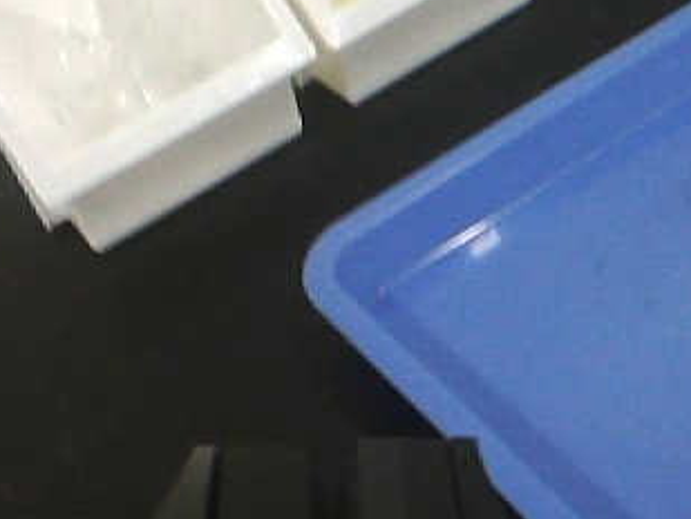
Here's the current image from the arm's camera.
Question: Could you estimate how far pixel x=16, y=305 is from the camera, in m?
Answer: It's roughly 0.548 metres from the lens.

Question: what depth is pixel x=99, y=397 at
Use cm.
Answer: Depth: 48.7 centimetres.

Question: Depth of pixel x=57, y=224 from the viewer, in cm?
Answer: Estimated at 58.9 centimetres.

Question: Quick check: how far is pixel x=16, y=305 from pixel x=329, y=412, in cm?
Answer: Best guess: 19.2 centimetres.

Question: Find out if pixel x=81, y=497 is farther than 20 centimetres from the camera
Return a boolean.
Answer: True

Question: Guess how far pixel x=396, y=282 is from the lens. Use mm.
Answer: Depth: 485 millimetres.

